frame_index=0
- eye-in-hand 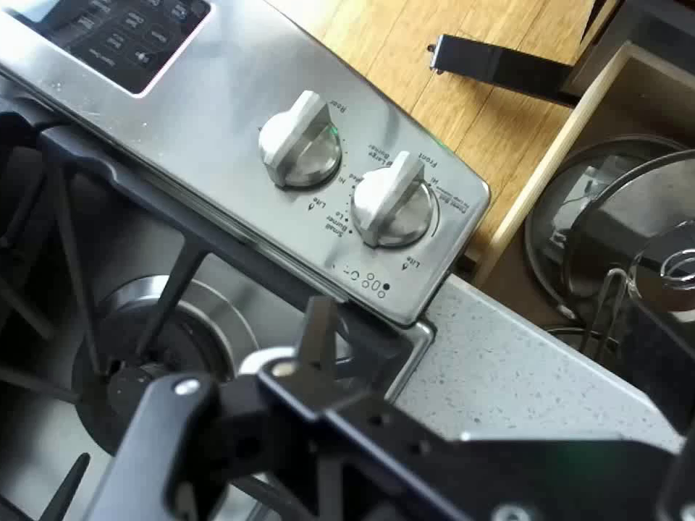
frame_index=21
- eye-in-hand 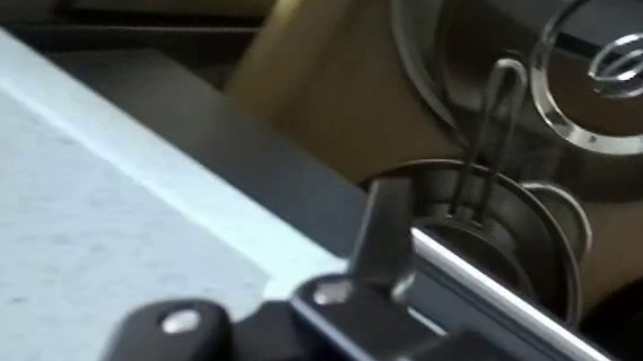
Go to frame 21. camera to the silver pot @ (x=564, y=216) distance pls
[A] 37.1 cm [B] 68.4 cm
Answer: B
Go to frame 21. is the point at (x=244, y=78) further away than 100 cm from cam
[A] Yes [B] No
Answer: B
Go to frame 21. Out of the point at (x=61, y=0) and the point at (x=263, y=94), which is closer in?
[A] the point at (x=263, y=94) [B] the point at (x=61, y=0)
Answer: B
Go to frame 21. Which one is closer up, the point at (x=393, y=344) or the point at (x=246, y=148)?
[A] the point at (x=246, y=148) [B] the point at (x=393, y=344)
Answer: B
